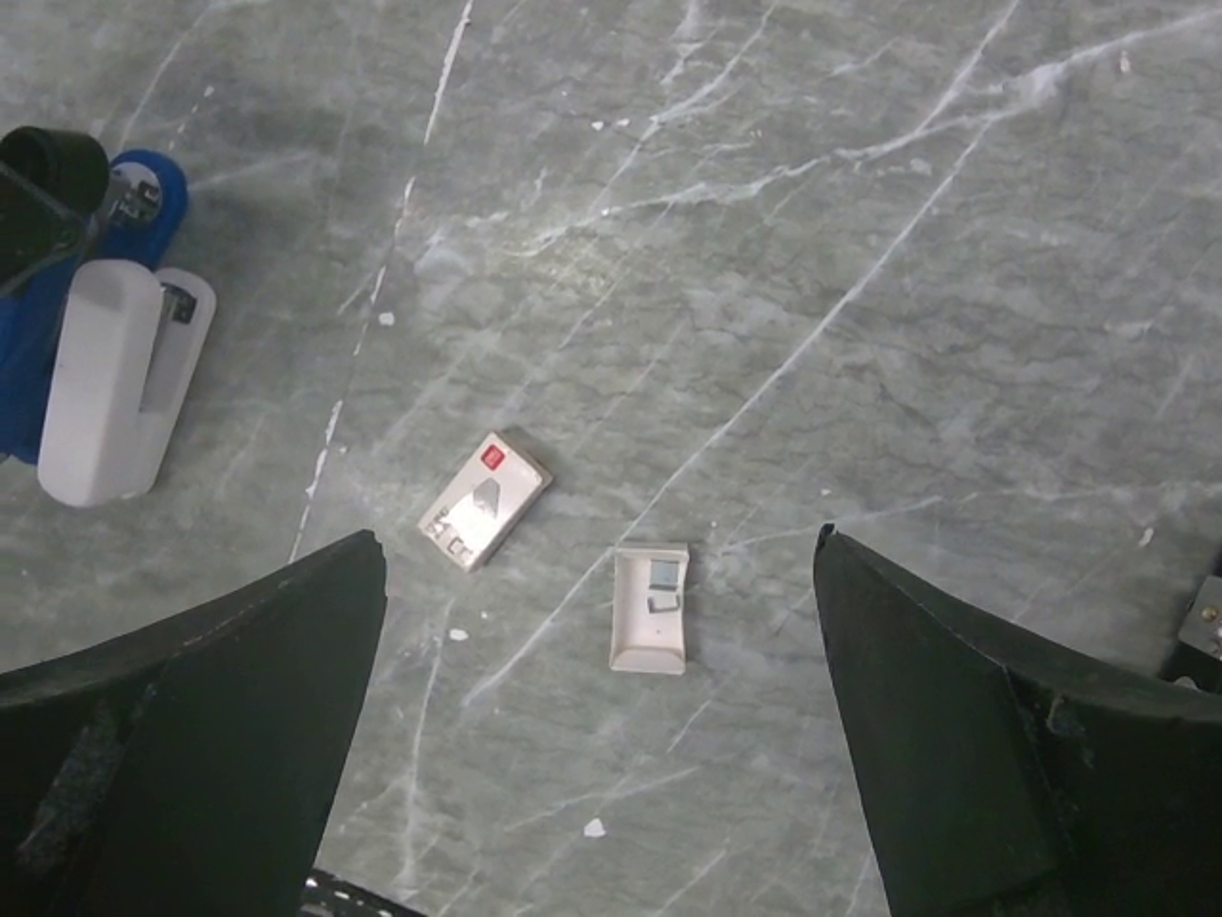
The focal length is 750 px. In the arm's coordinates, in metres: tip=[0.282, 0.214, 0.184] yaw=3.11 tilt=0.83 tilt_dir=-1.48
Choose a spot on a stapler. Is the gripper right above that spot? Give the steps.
Stapler: pixel (130, 201)
Spot straight below the gripper: (667, 475)
Offset right in the image ≈ -0.236 m
Offset up in the image ≈ 0.119 m
Image right, in the arm's axes = (cos(yaw), sin(yaw)) = (cos(3.11), sin(3.11)) = (-1.000, 0.032)
Image up, in the arm's axes = (-sin(yaw), cos(yaw)) = (-0.032, -1.000)
Move = offset right × image right + offset up × image up = -0.236 × (-1.000, 0.032) + 0.119 × (-0.032, -1.000) = (0.232, -0.127) m
Target = tip + move = (0.282, 0.214) + (0.232, -0.127) = (0.514, 0.087) m
Distance to move = √(0.232² + (-0.127)²) = 0.264 m
Lined up (within 0.02 m)? 0.264 ≥ 0.02, so no
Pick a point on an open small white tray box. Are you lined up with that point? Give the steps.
Open small white tray box: pixel (650, 606)
Spot straight below the gripper: (667, 475)
Offset right in the image ≈ -0.007 m
Offset up in the image ≈ -0.057 m
Image right, in the arm's axes = (cos(yaw), sin(yaw)) = (cos(3.11), sin(3.11)) = (-1.000, 0.032)
Image up, in the arm's axes = (-sin(yaw), cos(yaw)) = (-0.032, -1.000)
Move = offset right × image right + offset up × image up = -0.007 × (-1.000, 0.032) + (-0.057) × (-0.032, -1.000) = (0.009, 0.057) m
Target = tip + move = (0.282, 0.214) + (0.009, 0.057) = (0.291, 0.271) m
Distance to move = √(0.009² + 0.057²) = 0.058 m
Lined up (within 0.02 m)? 0.058 ≥ 0.02, so no
